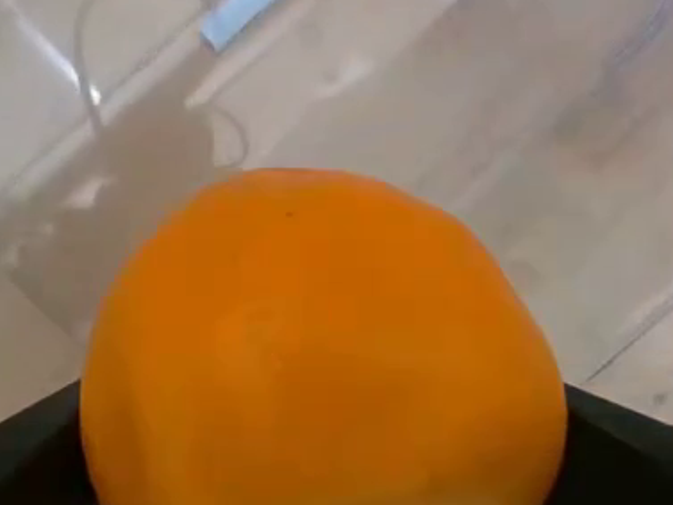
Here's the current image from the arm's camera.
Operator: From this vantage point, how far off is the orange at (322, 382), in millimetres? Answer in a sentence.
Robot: The distance from the camera to the orange at (322, 382) comes out to 67 mm.
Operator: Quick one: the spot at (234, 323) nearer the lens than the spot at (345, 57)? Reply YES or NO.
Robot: YES
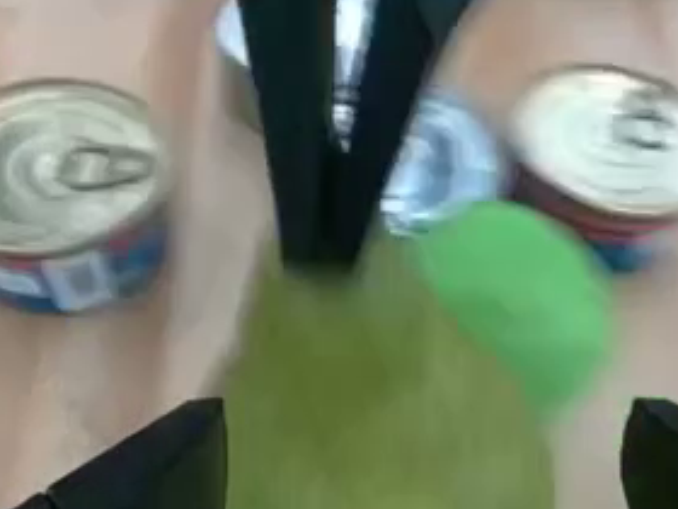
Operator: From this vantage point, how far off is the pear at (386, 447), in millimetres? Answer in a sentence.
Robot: The distance from the camera to the pear at (386, 447) comes out to 138 mm.
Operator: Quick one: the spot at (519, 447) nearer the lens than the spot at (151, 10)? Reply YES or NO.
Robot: YES
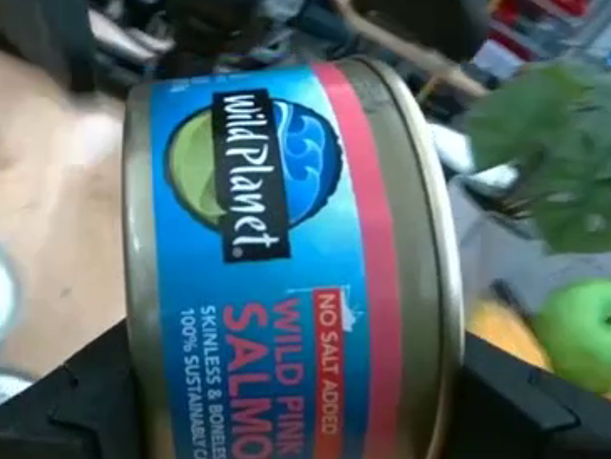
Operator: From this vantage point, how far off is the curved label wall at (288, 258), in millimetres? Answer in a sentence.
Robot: The distance from the camera to the curved label wall at (288, 258) comes out to 73 mm.
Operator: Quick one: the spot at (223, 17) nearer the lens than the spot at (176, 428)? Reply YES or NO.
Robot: NO
